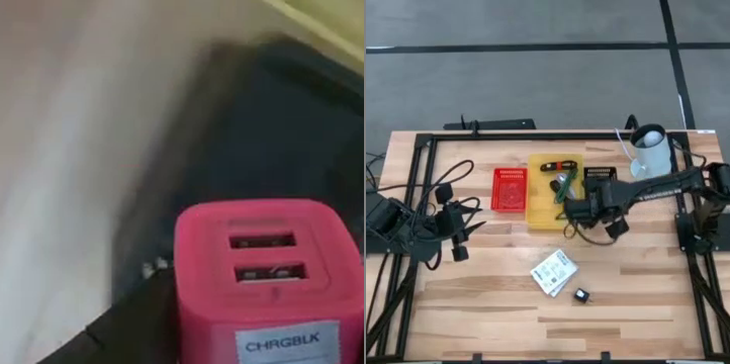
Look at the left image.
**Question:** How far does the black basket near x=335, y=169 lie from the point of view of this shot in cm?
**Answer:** 21.5 cm

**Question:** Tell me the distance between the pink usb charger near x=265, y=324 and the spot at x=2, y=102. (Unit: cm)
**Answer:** 11.8 cm

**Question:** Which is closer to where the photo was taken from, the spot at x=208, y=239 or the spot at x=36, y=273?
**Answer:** the spot at x=208, y=239

